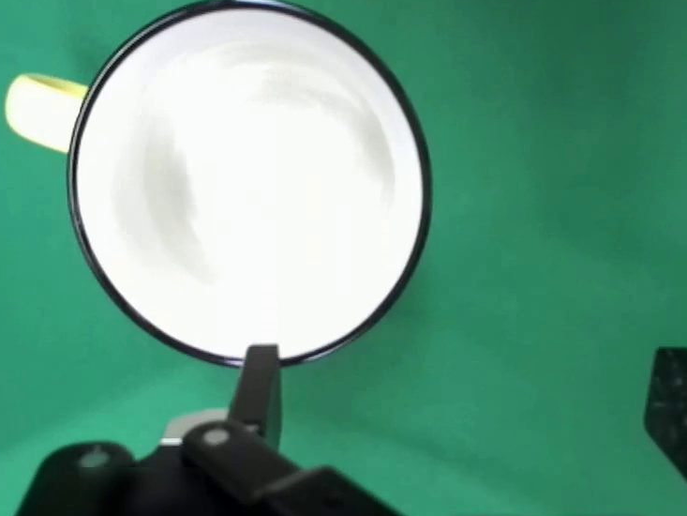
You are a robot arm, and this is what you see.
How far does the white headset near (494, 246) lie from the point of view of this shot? not visible
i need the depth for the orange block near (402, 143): no orange block in view
Which is nearer to us in this shot, the spot at (325, 484) or the spot at (604, 115)? the spot at (325, 484)
For the cup near (252, 174) and the spot at (627, 480), which is farther from the camera? the spot at (627, 480)
